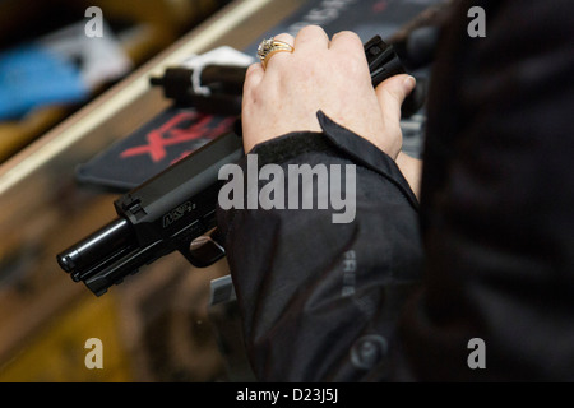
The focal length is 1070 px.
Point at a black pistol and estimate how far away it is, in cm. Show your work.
Pixel: (177, 207)
Edge pixels: (75, 281), (392, 51)
Size in pixels = √((392 - 75)² + (281 - 51)²) = 392 px
Real size ≈ 20.7 cm
Distance = focal length × real size / size in pixels = 1070 × 20.7 / 392 = 56.5 cm
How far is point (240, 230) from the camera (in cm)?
49.4
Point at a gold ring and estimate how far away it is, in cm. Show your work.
Pixel: (272, 49)
Edge pixels: (258, 55), (288, 43)
Size in pixels = √((288 - 258)² + (55 - 43)²) = 32 px
Real size ≈ 1.7 cm
Distance = focal length × real size / size in pixels = 1070 × 1.7 / 32 = 56.8 cm
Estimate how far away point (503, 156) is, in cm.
39.0
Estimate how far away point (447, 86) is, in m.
0.410
